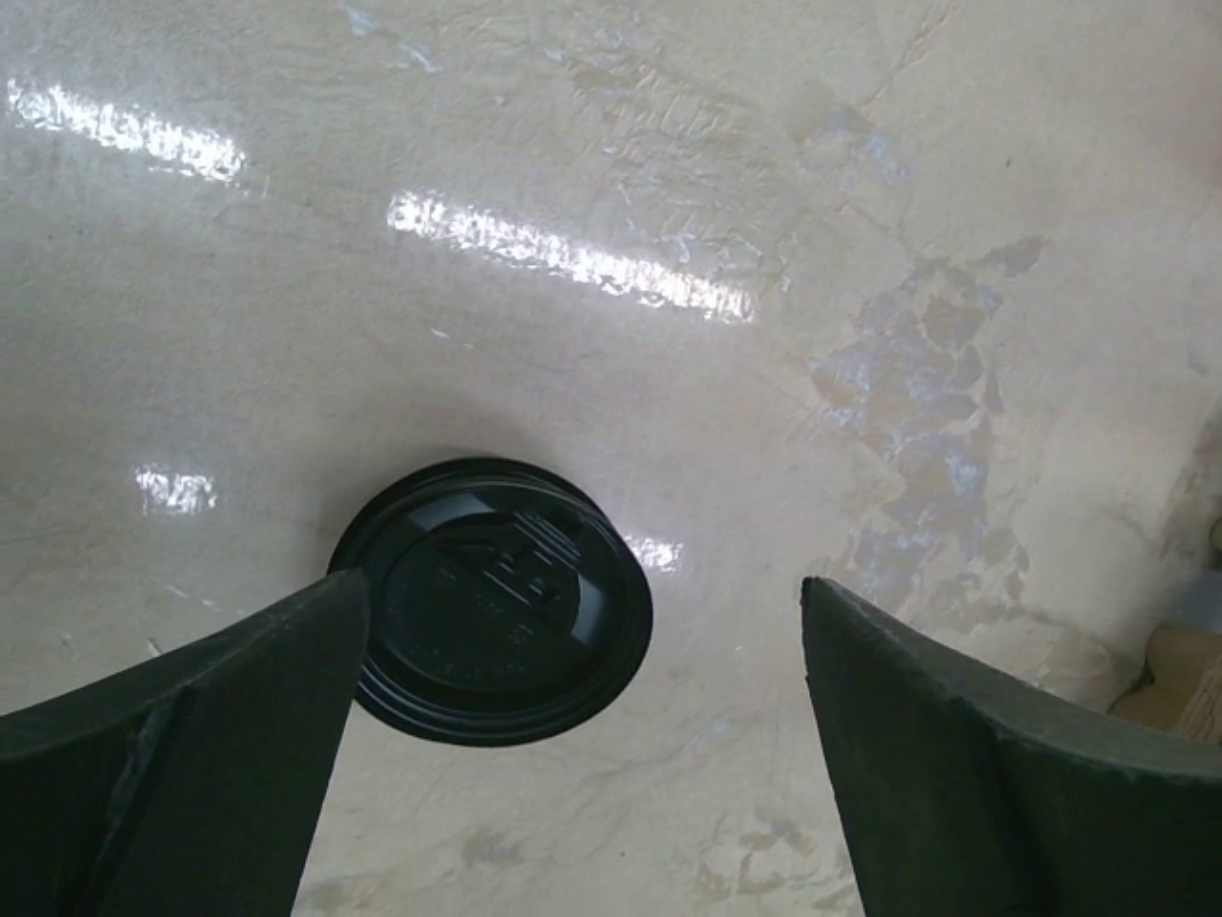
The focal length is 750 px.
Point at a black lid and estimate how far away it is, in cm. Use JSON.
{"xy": [510, 606], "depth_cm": 22.7}
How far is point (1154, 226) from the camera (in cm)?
31.6
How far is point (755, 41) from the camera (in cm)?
23.6
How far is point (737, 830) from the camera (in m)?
0.314
